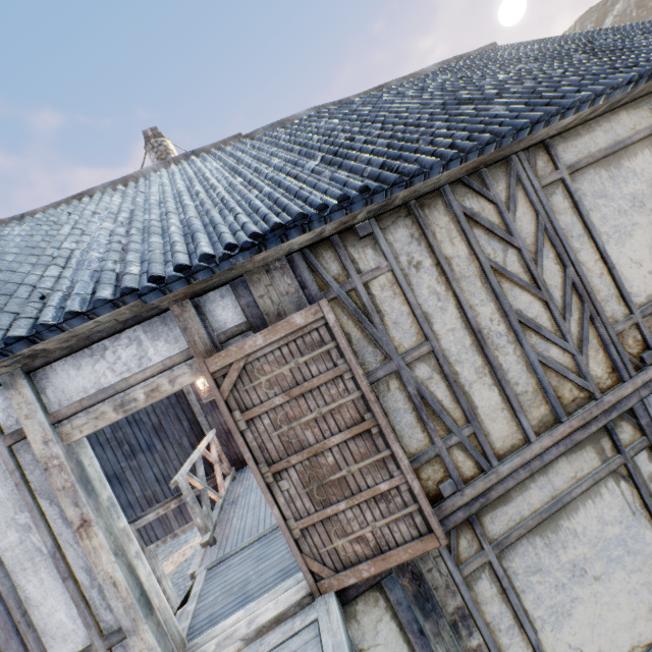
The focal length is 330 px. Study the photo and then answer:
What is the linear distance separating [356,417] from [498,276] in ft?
6.96

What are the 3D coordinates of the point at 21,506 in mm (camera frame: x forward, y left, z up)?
(2566, 2394, -1424)

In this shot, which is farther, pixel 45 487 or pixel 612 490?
pixel 612 490

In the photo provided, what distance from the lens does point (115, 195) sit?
16.1ft

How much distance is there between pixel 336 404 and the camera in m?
2.65

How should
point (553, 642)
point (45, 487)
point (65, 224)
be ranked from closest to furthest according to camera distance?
point (45, 487) → point (553, 642) → point (65, 224)

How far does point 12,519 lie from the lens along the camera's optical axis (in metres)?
2.55

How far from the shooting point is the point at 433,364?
319 centimetres

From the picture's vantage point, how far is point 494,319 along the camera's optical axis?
3332mm

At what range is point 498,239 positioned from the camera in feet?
11.2

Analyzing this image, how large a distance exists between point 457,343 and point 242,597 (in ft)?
11.3

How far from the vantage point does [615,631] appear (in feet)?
10.6

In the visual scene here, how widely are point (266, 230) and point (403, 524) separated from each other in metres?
2.56

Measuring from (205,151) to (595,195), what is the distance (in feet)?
19.3

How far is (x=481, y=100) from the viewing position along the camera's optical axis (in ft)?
12.7

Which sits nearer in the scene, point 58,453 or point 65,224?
point 58,453

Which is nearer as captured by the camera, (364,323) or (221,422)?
(364,323)

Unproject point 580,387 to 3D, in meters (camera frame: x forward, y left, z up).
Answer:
(3.42, -2.66, -0.65)

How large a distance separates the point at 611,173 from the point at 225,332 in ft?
15.1

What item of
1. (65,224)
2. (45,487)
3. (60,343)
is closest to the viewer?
(60,343)

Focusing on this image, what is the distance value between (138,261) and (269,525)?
12.7 feet

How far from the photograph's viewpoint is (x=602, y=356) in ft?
11.5

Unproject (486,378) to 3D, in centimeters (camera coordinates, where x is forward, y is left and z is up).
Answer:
(326, -161, -52)
